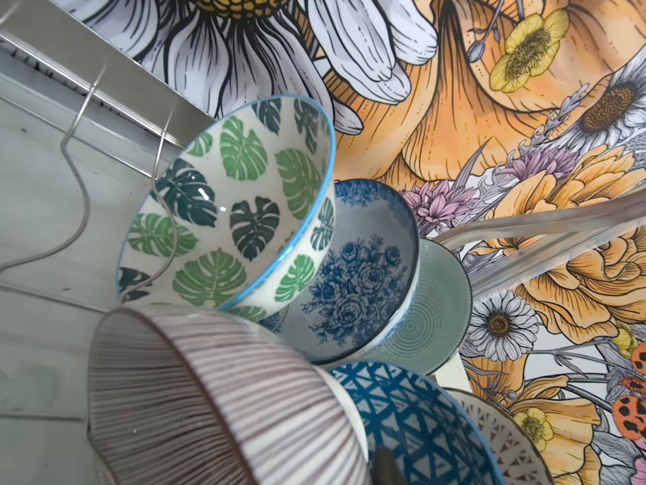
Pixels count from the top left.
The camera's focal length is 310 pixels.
(1) Need depth of the leaf-patterned bowl at (246,188) from the camera. Round it. Say it as you would aloud.
Solution: nineteen centimetres
(2) how much sideways and how much vertical for the gripper to target the leaf-patterned bowl at (246,188)
Round it. Say it as you would aloud.
Solution: six centimetres to the left, five centimetres up
